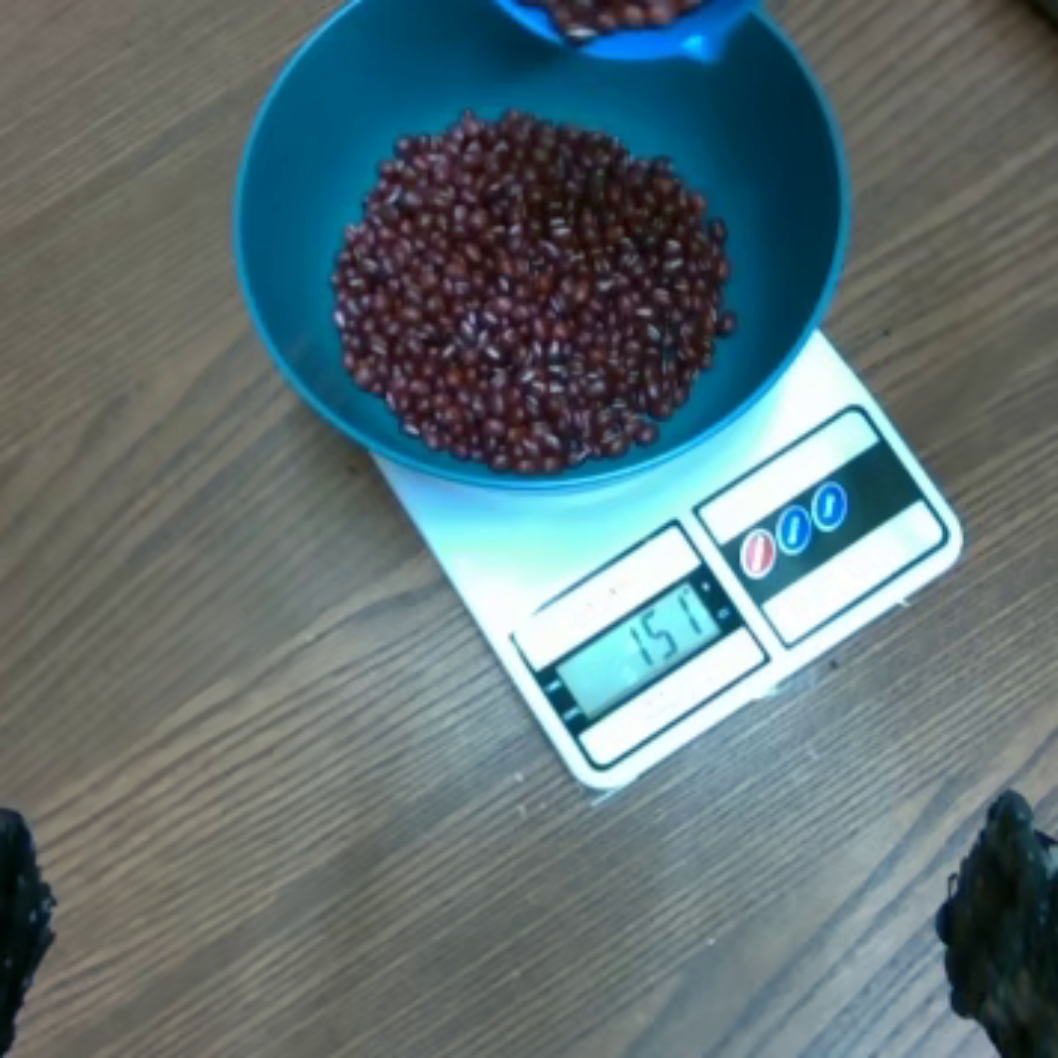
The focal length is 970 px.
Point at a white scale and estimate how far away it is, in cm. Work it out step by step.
Position in the image: (661, 586)
Opposite edges: (485, 634), (866, 391)
Apparent span = sqrt((866 - 485)**2 + (634 - 391)**2) = 452 px
True span ~ 15.2 cm
Distance = focal length * true span / apparent span = 970 * 15.2 / 452 = 32.6 cm
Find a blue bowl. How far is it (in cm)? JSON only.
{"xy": [414, 57], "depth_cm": 30.1}
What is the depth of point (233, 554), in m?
0.351
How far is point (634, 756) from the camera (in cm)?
30.9
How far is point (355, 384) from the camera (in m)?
0.305
